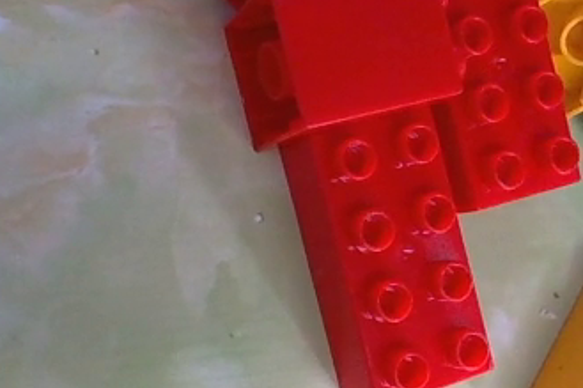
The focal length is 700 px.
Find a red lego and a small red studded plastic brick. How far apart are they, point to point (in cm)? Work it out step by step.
Red lego: pixel (348, 41), depth: about 14.2 cm
Small red studded plastic brick: pixel (394, 289), depth: about 15.4 cm
Difference in the image plane: about 5.3 cm
Depth difference = 15.4 - 14.2 = 1.2 cm
Straight-line distance = sqrt(difference in the image plane^2 + depth difference^2) = sqrt(5.3^2 + 1.2^2) = 5.4 cm
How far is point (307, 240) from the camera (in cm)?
16.9
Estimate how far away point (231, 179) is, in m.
0.168
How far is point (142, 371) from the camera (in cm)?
16.1
